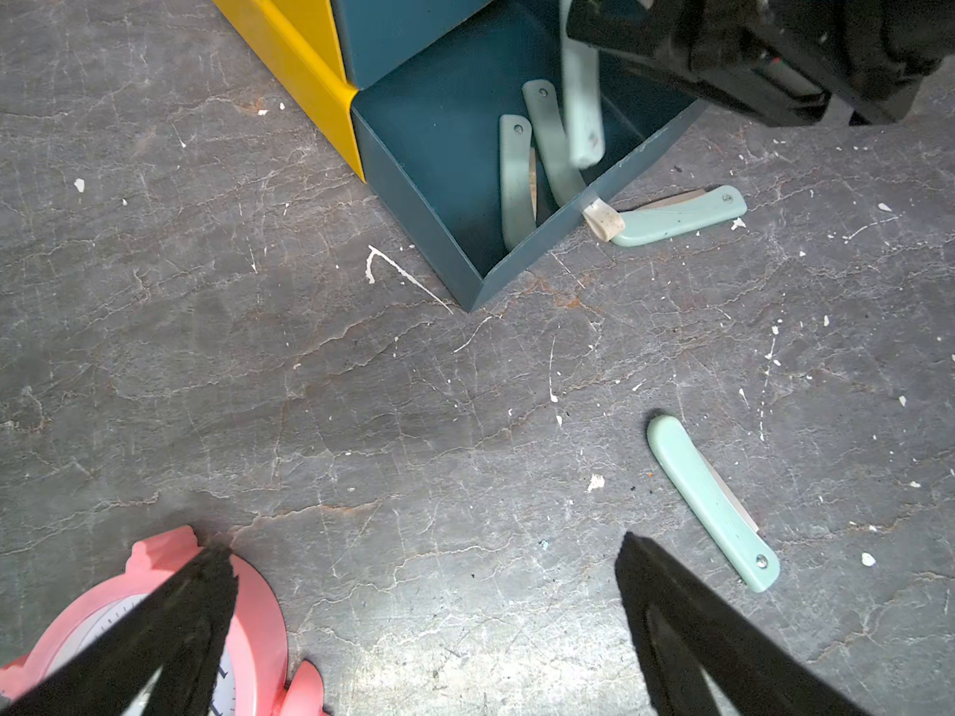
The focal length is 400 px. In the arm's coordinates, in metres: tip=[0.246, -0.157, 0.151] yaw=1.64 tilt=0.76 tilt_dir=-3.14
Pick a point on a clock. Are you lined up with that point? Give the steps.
Clock: pixel (249, 692)
Going straight down, the gripper lands at: (414, 511)
Error right in the picture ≈ -0.073 m
Error up in the picture ≈ -0.065 m
Picture right, in the arm's axes = (cos(yaw), sin(yaw)) = (cos(1.64), sin(1.64)) = (-0.069, 0.998)
Picture up, in the arm's axes = (-sin(yaw), cos(yaw)) = (-0.998, -0.069)
Move = error right * picture right + error up * picture up = -0.073 * (-0.069, 0.998) + (-0.065) * (-0.998, -0.069) = (0.070, -0.068) m
New position = tip + move = (0.246, -0.157) + (0.070, -0.068) = (0.316, -0.225) m
Length of the move = sqrt(0.070^2 + (-0.068)^2) = 0.098 m
Lined up (within 0.02 m)? 0.098 >= 0.02, so no
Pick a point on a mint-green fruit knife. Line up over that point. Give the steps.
Mint-green fruit knife: pixel (699, 483)
Going straight down, the gripper lands at: (414, 511)
Error right in the picture ≈ 0.158 m
Error up in the picture ≈ 0.013 m
Picture right, in the arm's axes = (cos(yaw), sin(yaw)) = (cos(1.64), sin(1.64)) = (-0.069, 0.998)
Picture up, in the arm's axes = (-sin(yaw), cos(yaw)) = (-0.998, -0.069)
Move = error right * picture right + error up * picture up = 0.158 * (-0.069, 0.998) + 0.013 * (-0.998, -0.069) = (-0.024, 0.157) m
New position = tip + move = (0.246, -0.157) + (-0.024, 0.157) = (0.222, 0.000) m
Length of the move = sqrt((-0.024)^2 + 0.157^2) = 0.159 m
Lined up already (within 0.02 m)? 0.159 >= 0.02, so no
